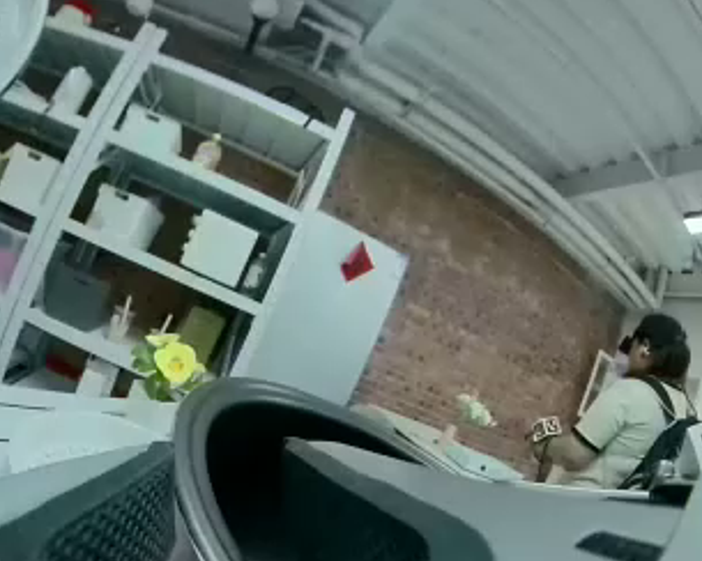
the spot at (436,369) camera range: 99.1 inches
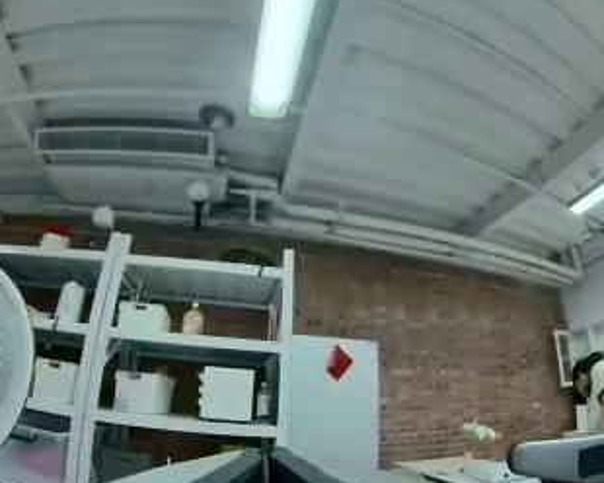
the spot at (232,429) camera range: 44.4 inches
